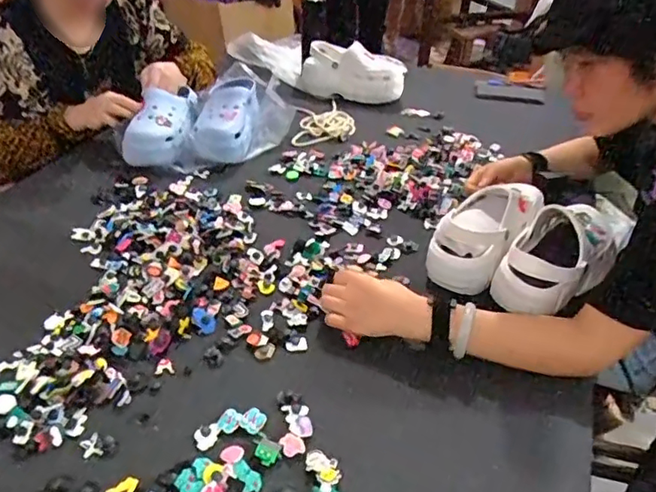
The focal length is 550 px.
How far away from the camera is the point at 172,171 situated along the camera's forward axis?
1.014 m

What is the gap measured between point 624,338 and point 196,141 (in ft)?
2.467

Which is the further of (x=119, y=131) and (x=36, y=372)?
(x=119, y=131)

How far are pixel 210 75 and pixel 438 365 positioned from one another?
2.780 feet

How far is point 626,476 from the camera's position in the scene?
1.205 m

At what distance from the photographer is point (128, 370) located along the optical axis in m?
0.652

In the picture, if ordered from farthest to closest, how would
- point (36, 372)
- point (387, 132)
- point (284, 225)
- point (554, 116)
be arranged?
1. point (554, 116)
2. point (387, 132)
3. point (284, 225)
4. point (36, 372)

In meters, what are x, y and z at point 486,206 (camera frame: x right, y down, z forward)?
(0.245, -0.061, 0.850)

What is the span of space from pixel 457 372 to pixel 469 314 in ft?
0.236

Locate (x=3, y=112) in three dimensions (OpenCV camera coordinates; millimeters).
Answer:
(-654, -269, 1106)

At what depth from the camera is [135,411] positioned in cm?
61.8

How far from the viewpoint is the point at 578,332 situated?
0.653 m

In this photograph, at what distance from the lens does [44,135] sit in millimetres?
1112

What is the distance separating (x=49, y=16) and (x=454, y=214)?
95.2 cm

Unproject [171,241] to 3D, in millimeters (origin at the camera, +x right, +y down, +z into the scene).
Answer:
(-240, -7, 839)

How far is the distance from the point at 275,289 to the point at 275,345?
102mm

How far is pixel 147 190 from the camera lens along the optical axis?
968 mm

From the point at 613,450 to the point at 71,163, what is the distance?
128.6 cm

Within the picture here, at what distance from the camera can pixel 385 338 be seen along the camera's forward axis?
0.684 meters

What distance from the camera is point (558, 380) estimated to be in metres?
0.657

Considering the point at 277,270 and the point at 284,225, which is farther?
the point at 284,225

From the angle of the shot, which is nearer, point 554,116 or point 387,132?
point 387,132

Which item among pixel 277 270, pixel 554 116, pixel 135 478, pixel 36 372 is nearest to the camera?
pixel 135 478
